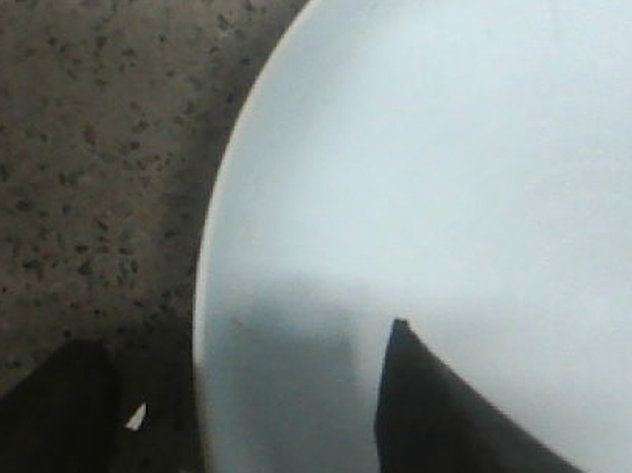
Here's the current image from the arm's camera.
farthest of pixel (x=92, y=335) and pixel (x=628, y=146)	pixel (x=628, y=146)
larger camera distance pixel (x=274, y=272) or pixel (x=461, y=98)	pixel (x=461, y=98)
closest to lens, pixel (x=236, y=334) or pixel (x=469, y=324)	pixel (x=236, y=334)
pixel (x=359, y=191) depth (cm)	15
